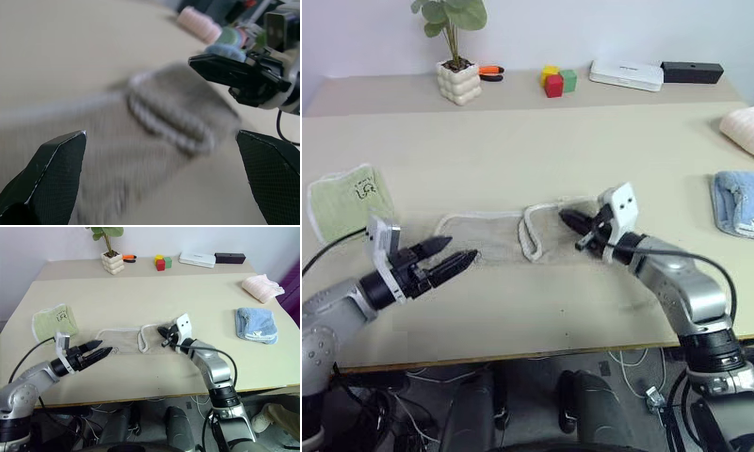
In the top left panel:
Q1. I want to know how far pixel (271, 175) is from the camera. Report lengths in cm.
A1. 7.6 cm.

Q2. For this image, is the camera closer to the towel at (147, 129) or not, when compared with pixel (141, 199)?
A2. No.

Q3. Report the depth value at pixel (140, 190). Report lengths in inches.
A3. 6.3 in.

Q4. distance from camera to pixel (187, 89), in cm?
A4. 28.0 cm.

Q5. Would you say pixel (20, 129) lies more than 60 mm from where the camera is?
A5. Yes.

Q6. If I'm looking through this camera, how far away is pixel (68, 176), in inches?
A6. 3.1 in.

